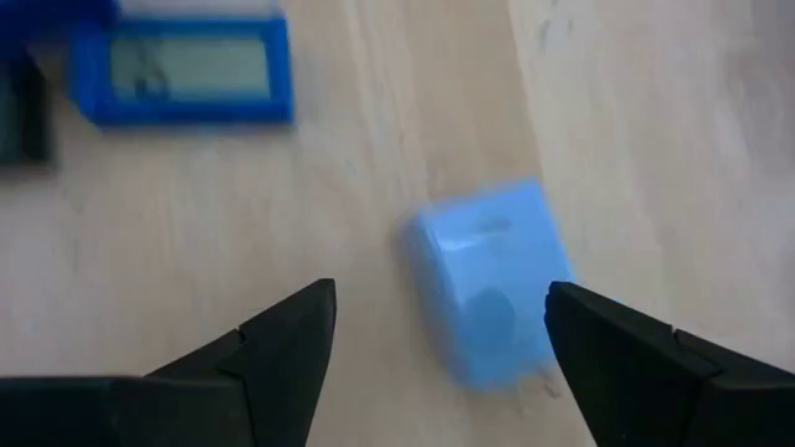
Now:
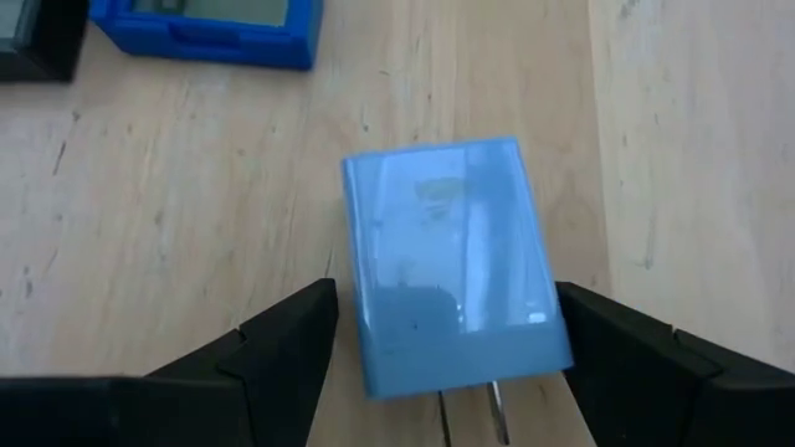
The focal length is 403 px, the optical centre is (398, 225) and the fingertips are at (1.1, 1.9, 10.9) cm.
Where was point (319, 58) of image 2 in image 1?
[298, 116]
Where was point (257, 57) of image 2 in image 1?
[242, 123]
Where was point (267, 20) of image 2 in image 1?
[253, 94]
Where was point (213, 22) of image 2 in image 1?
[201, 104]
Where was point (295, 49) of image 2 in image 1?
[278, 113]
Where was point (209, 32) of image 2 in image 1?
[197, 111]
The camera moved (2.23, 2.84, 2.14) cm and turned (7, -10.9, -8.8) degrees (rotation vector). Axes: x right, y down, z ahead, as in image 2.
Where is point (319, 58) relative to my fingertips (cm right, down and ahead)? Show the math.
In image 1: (298, 116)
Lens distortion: small
With the camera's turn undone = (298, 116) rotated by (-7, 10.9, 8.8) degrees = (391, 162)
Parallax in y = 162 - 58 = 104 px
Pixels from centre = 162 - 225 = -63 px
Depth = (focal length × move down - pixels from centre × move ahead) / parallax = (403 × 2.84 - (-63) × 2.14) / 104 = (1144.52 - (-134.82)) / 104 = 1279.34 / 104 = 12.3 cm
Right of the camera = (x - centre x) × depth / focal length = (319 - 398) × 12.3 / 403 = -2.4 cm
Down from the camera = (y - centre y) × depth / focal length = (58 - 225) × 12.3 / 403 = -5.1 cm
Offset = (right, down, depth) - fingertips = (-2.4, -5.1, 12.3) - (1.1, 1.9, 10.9) = (-3.5, -7.0, 1.4) cm
Between the fingers? no
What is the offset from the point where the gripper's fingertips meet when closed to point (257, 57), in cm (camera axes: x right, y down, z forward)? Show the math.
In image 1: (242, 123)
Lens distortion: small
With the camera's turn undone = (242, 123) rotated by (-7, 10.9, 8.8) degrees = (340, 162)
Parallax in y = 162 - 57 = 105 px
Pixels from centre = 162 - 225 = -63 px
Depth = (focal length × move down - pixels from centre × move ahead) / parallax = (403 × 2.84 - (-63) × 2.14) / 105 = (1144.52 - (-134.82)) / 105 = 1279.34 / 105 = 12.2 cm
Right of the camera = (x - centre x) × depth / focal length = (257 - 398) × 12.2 / 403 = -4.3 cm
Down from the camera = (y - centre y) × depth / focal length = (57 - 225) × 12.2 / 403 = -5.1 cm
Offset = (right, down, depth) - fingertips = (-4.3, -5.1, 12.2) - (1.1, 1.9, 10.9) = (-5.4, -7.0, 1.3) cm
Between the fingers? no
